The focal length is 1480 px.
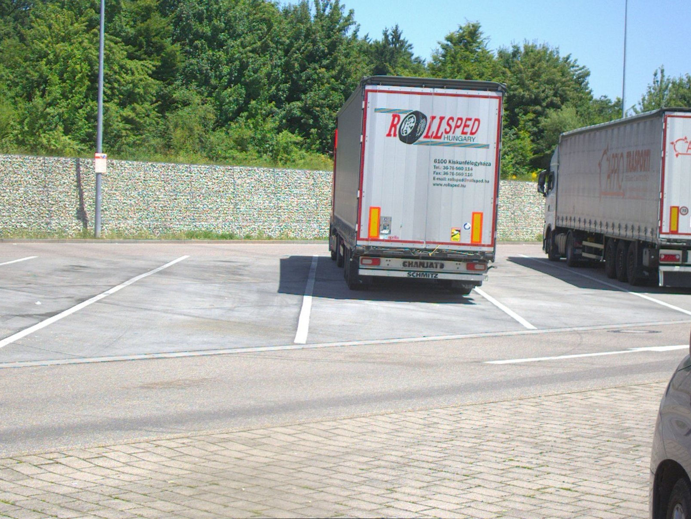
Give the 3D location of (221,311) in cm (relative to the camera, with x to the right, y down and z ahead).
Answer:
(-193, 80, 2295)

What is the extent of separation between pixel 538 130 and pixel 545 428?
60.2 meters

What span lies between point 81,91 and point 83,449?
1680 inches

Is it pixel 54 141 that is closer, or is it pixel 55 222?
pixel 55 222

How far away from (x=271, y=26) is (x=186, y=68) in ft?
19.4

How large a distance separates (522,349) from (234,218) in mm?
34529

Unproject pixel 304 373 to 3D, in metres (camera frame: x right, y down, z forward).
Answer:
(-0.42, 1.16, 15.17)

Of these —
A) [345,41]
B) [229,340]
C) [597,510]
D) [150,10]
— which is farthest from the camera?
[345,41]

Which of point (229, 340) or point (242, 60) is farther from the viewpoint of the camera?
point (242, 60)

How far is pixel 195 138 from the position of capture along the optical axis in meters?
53.1

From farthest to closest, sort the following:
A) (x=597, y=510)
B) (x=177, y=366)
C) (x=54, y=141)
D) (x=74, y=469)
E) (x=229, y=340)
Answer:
(x=54, y=141) > (x=229, y=340) > (x=177, y=366) > (x=74, y=469) > (x=597, y=510)

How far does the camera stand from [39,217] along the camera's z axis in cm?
4671

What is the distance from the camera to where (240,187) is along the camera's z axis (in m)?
53.0

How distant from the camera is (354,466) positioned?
27.9ft

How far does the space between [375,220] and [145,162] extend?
24.5m

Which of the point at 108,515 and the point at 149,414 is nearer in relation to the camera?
the point at 108,515

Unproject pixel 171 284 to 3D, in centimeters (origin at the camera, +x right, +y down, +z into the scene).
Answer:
(-332, 48, 2817)

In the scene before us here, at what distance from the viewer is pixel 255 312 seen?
2303 cm

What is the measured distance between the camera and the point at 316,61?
195 ft

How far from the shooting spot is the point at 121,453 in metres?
8.55

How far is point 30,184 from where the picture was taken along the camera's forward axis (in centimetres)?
4674

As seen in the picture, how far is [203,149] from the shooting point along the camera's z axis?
53852 mm

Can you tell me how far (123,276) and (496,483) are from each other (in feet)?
73.2
